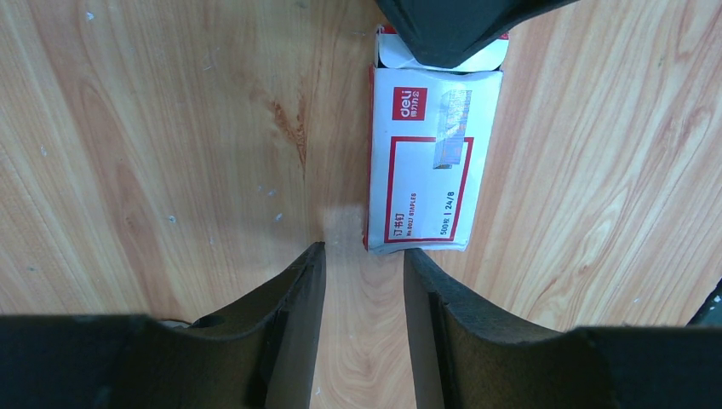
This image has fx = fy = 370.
[request] i need the depth for pixel (376, 76)
[cm] Format: JSON
[reply] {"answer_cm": 10.7}
[request] Checking: how far is pixel (143, 40) from my camera right now, in cm? Format: JSON
[reply] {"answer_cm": 10.7}
[request] Determine whether pixel (636, 198) or pixel (258, 65) is closer to the camera. Format: JSON
[reply] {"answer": "pixel (258, 65)"}
[request] Say the depth of pixel (42, 77). [cm] Format: JSON
[reply] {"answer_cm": 11.0}
[request] Need depth of pixel (225, 45) from the camera. [cm] Format: JSON
[reply] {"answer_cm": 10.9}
[request] Does pixel (140, 91) sit beyond the 20 centimeters mark from the camera? Format: JSON
[reply] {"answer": false}
[request] What is the true 3D distance from pixel (143, 40) to pixel (140, 91), in cm? Format: JSON
[reply] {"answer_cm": 1.6}
